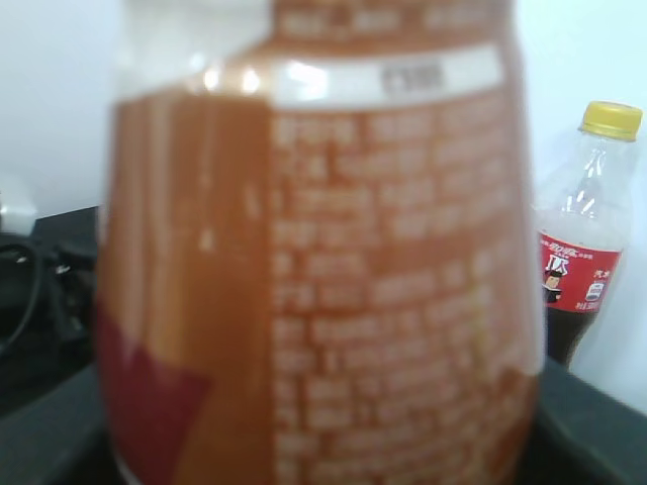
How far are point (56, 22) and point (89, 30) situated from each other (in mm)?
33

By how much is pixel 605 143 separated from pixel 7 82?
1.741ft

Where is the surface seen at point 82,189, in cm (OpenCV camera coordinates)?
(-26.4, -3.8, 54.2)

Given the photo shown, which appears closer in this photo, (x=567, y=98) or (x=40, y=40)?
(x=567, y=98)

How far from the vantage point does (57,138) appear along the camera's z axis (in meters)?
0.519

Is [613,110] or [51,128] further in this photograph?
[51,128]

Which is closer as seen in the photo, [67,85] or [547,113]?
[547,113]

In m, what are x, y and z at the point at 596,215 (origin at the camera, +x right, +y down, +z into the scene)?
(0.173, -0.005, 0.319)

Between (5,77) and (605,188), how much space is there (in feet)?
1.765

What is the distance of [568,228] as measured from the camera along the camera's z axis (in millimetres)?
316

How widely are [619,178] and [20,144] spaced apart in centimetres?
54.8

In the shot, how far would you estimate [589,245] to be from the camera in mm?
312

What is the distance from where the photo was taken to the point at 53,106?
1.656 ft

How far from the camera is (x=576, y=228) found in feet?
1.034

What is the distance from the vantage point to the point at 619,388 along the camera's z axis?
14.44 inches

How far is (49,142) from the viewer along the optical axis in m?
0.521

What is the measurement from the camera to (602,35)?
328mm

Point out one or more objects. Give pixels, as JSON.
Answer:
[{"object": "coffee", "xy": [312, 263]}]
